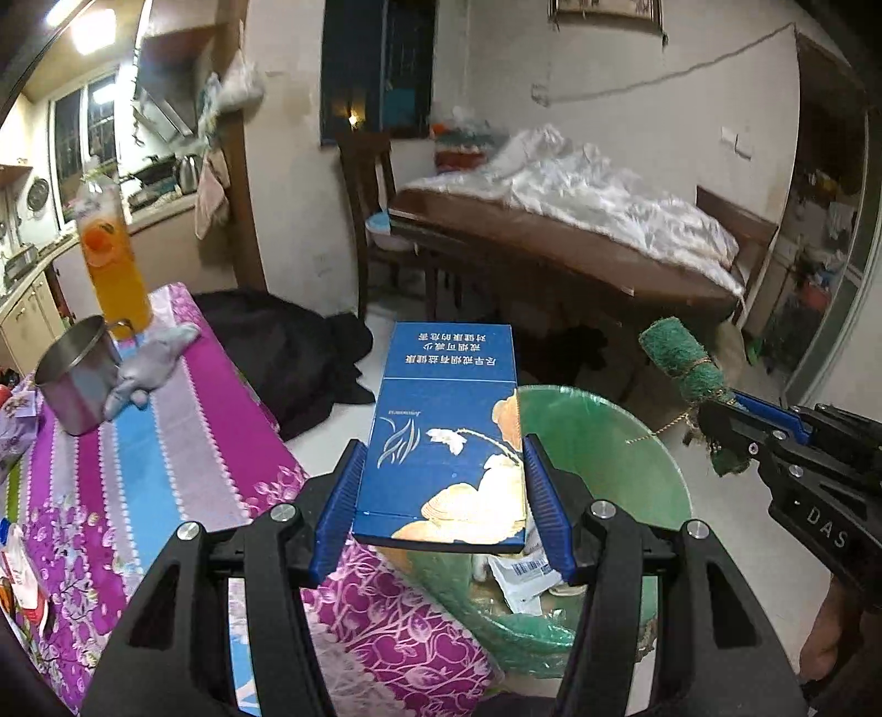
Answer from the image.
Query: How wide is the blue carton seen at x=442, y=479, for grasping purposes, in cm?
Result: About 5.3 cm.
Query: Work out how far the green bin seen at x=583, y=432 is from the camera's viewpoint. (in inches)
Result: About 13.2 in.
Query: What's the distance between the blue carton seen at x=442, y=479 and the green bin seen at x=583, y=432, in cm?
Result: About 27.7 cm.
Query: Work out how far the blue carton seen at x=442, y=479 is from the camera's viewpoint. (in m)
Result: About 0.105 m.
